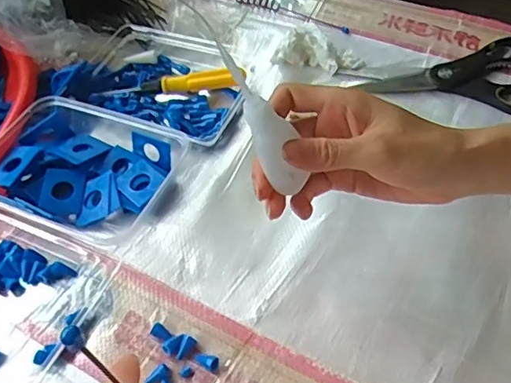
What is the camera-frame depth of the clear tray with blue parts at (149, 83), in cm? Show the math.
Opposite edges: (43, 72), (228, 126)
Real size across the view ~ 18.7 cm
Size in the image = sqrt((228 - 43)**2 + (126 - 72)**2) = 193 px
Focal length ~ 550 px
Distance = focal length * real size / size in the image = 550 * 18.7 / 193 = 53.3 cm
